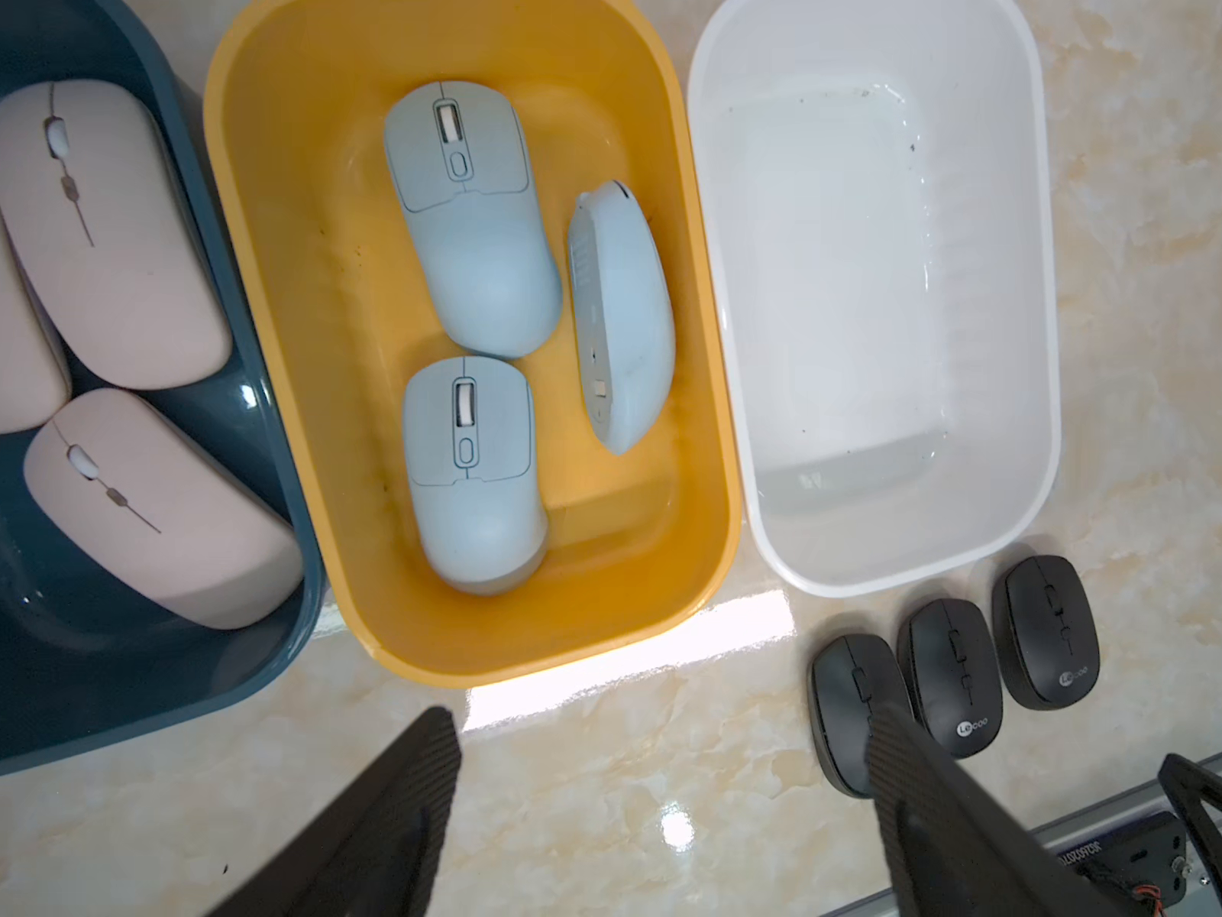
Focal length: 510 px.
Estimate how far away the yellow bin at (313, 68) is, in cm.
18.3
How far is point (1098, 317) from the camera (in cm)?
32.5
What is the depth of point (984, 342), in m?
0.274
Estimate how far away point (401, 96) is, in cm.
22.4
